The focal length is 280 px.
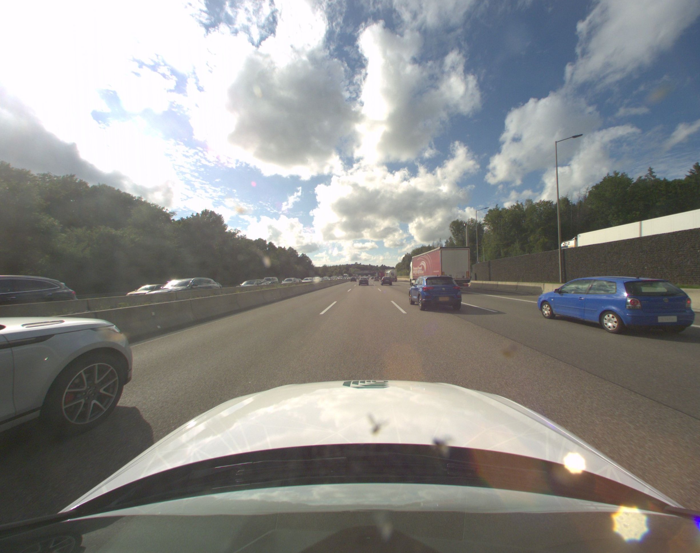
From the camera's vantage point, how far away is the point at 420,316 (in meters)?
10.4

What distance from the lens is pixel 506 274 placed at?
32.2 m

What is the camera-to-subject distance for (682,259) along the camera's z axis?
1381cm

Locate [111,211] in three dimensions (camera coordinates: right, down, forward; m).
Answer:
(-55.77, -15.06, 67.41)

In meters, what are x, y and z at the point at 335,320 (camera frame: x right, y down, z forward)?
(-0.50, 1.53, 9.91)

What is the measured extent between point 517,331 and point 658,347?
8.38 ft

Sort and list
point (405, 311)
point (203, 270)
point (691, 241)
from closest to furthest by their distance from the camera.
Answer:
point (405, 311)
point (691, 241)
point (203, 270)

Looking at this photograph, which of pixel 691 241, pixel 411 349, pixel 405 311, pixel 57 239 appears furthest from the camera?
pixel 57 239

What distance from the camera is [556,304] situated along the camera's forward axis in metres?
8.78

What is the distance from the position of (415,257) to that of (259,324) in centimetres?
2856

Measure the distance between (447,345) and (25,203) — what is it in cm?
4435

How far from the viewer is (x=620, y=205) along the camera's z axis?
61.5m

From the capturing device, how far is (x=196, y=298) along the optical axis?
35.3 ft

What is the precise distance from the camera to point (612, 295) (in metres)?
6.78

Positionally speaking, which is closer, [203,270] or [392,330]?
[392,330]

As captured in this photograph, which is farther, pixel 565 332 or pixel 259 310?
pixel 259 310

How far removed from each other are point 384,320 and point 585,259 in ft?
65.5

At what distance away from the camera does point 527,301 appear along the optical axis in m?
15.0

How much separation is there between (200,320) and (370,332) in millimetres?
6604

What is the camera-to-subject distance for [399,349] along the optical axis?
581 cm

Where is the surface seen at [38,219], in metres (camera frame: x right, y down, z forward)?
(-33.13, -6.05, 30.94)

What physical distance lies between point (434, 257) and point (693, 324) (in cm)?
2038

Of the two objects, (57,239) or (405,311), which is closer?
(405,311)
